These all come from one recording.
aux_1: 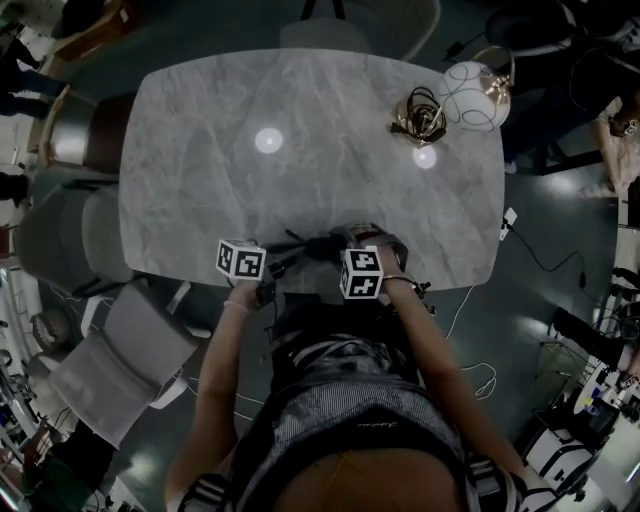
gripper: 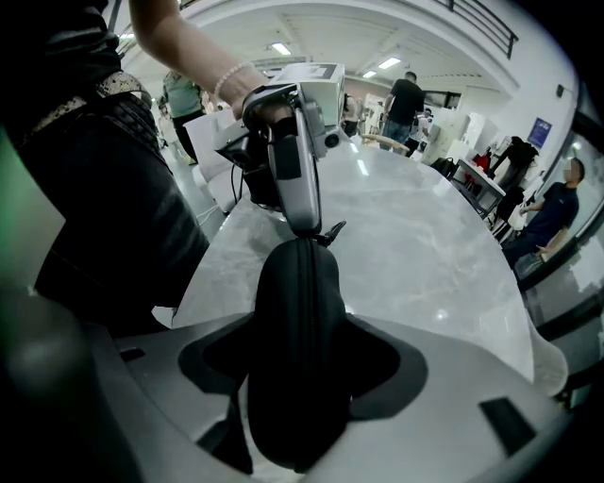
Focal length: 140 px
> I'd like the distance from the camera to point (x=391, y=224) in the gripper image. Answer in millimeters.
202 mm.
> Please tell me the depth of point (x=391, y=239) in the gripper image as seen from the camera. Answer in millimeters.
184 mm.
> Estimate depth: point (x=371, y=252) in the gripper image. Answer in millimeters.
169 mm.
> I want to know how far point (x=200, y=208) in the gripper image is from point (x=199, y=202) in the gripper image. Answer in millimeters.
139 mm.
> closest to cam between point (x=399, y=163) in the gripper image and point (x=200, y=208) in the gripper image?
Point (x=399, y=163) in the gripper image.
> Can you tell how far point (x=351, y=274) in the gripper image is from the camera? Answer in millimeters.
151 mm.
